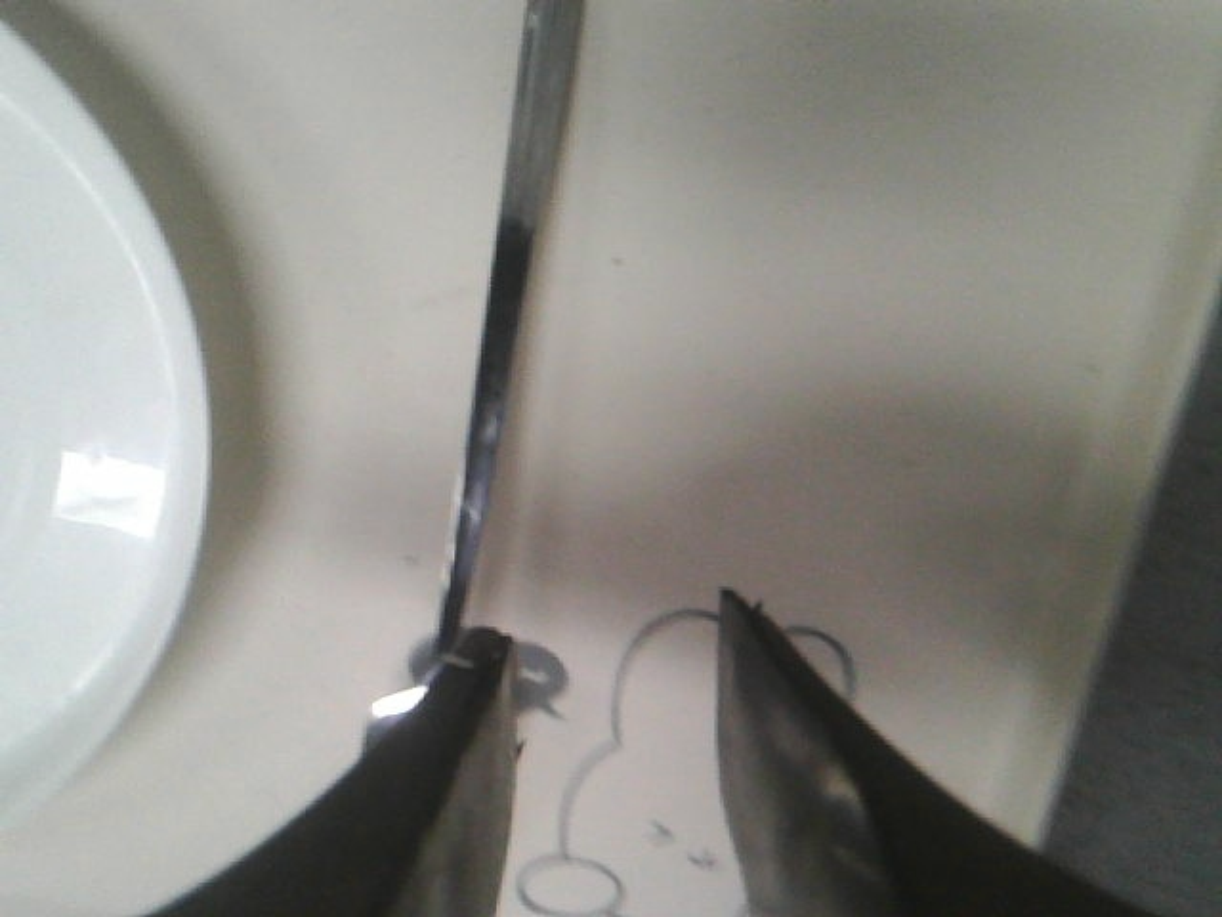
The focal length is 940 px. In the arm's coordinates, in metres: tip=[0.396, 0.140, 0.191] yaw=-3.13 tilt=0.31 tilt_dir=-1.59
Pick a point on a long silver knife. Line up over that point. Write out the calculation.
Long silver knife: at (524, 190)
Spot straight below the gripper: (622, 583)
Gap right in the picture ≈ -0.017 m
Gap up in the picture ≈ 0.075 m
Picture right, in the arm's axes = (cos(yaw), sin(yaw)) = (cos(-3.13), sin(-3.13)) = (-1.000, -0.012)
Picture up, in the arm's axes = (-sin(yaw), cos(yaw)) = (0.012, -1.000)
Move = gap right × picture right + gap up × picture up = -0.017 × (-1.000, -0.012) + 0.075 × (0.012, -1.000) = (0.018, -0.075) m
New position = tip + move = (0.396, 0.140) + (0.018, -0.075) = (0.414, 0.065) m
Distance to move = √(0.018² + (-0.075)²) = 0.077 m
Lined up already (within 0.02 m)? 0.077 ≥ 0.02, so no
